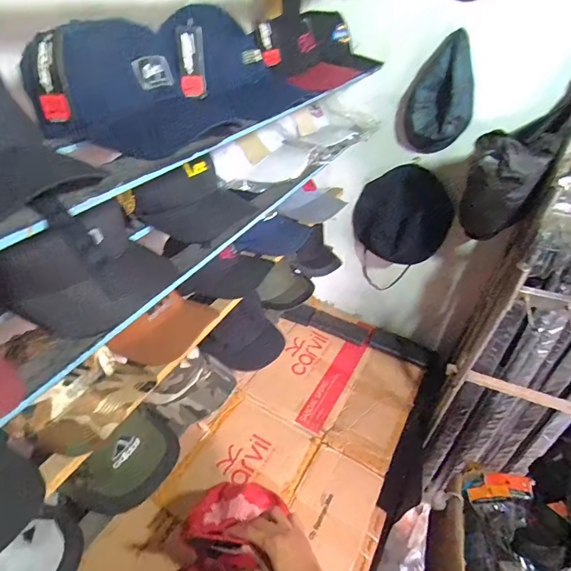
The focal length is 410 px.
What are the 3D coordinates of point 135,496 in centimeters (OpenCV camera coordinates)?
(-24.5, 34.4, 66.3)

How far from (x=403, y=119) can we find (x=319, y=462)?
2.852 feet

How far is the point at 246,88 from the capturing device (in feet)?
1.881

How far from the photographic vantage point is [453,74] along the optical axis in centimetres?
88.2

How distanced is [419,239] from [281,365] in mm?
541

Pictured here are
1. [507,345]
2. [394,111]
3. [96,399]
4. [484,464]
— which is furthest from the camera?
[484,464]

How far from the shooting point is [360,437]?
1034 mm

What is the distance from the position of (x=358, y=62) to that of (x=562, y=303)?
26.09 inches

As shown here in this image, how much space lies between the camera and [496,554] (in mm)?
760

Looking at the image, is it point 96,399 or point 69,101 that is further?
point 96,399

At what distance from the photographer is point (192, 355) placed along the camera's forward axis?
2.665ft

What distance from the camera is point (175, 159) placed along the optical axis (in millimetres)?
421

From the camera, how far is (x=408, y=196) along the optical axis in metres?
1.127

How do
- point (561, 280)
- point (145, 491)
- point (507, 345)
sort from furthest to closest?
1. point (507, 345)
2. point (561, 280)
3. point (145, 491)

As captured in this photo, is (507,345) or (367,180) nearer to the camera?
(507,345)

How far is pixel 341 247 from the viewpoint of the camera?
1318 mm

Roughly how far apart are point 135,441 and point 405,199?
0.896 m

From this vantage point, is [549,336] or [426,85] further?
[426,85]

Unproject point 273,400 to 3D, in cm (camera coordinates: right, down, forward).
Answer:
(-3.1, 31.4, 110.7)

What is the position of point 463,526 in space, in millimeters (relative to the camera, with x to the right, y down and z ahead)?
(355, 480, 813)

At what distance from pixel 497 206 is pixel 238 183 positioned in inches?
21.12

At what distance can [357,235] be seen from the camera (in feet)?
4.235

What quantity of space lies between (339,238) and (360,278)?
149mm
